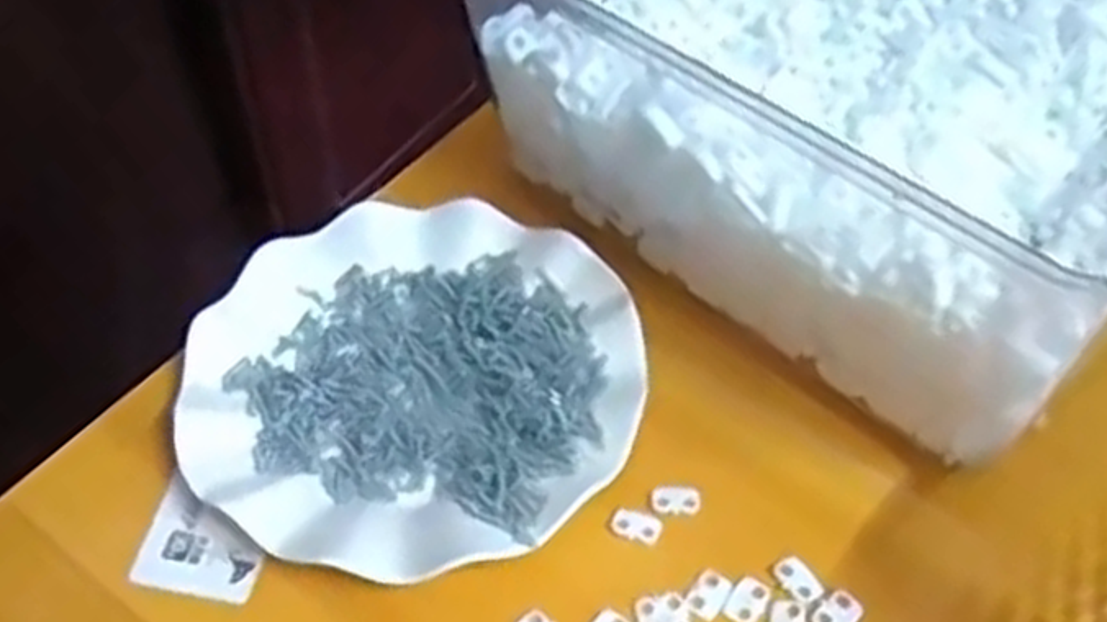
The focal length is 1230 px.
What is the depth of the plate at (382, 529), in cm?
50.2
